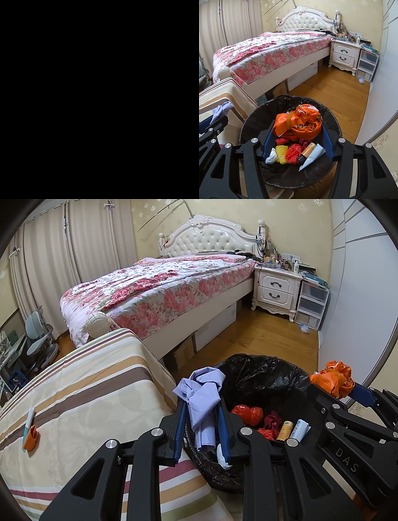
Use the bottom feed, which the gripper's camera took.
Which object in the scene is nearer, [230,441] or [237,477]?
[230,441]

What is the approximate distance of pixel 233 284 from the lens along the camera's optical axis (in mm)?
1158

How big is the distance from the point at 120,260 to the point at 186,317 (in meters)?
2.608

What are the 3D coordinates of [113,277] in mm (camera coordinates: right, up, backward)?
(-1075, 1095, -1418)

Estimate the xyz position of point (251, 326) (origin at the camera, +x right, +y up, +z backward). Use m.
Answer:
(0.505, 0.393, -1.443)

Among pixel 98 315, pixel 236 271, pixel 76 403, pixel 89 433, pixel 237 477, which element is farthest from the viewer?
pixel 236 271

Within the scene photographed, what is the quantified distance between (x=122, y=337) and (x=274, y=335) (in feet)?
4.490

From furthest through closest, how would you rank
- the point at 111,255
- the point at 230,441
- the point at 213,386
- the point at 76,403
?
the point at 111,255 > the point at 76,403 > the point at 213,386 > the point at 230,441

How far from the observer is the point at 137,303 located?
57.0 cm

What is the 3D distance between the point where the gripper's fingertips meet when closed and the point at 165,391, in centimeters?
21.9

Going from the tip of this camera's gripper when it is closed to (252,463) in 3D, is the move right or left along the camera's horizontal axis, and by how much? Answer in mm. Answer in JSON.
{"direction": "right", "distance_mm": 22}

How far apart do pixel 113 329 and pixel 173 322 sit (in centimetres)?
35.7

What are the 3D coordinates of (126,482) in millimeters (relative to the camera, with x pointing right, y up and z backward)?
(-73, -116, -104)

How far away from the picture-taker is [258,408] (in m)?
0.314

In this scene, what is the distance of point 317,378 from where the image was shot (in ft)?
0.380

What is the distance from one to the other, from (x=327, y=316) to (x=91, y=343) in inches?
72.31

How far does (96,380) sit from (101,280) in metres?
1.979

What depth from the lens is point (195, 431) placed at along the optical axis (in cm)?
10.1

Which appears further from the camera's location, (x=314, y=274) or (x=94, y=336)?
(x=314, y=274)

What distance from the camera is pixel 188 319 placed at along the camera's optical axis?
89.0cm

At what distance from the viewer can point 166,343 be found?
0.829m

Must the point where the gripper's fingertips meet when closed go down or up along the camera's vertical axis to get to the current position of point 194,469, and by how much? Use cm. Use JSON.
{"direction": "down", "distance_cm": 6.7}

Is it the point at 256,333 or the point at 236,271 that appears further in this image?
the point at 256,333

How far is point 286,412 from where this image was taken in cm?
29.1

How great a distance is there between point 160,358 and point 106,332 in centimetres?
40.1

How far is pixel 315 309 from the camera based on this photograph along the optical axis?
125.0 cm

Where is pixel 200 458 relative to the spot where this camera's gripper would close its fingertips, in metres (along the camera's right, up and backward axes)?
(-0.001, -0.091, -0.048)
